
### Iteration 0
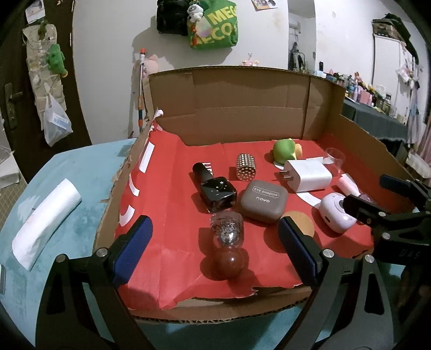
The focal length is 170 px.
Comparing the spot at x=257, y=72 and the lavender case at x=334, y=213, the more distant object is the spot at x=257, y=72.
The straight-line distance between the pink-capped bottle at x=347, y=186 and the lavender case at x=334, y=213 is 3 inches.

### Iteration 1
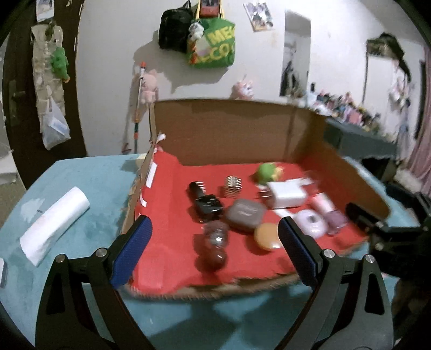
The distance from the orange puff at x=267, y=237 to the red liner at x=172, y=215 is 5 inches.
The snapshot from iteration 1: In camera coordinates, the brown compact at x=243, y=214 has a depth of 8 inches.
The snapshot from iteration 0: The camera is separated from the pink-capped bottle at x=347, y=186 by 7 inches.
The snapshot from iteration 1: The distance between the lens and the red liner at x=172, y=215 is 8 inches.
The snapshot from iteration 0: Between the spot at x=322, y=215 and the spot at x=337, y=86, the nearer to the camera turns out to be the spot at x=322, y=215.
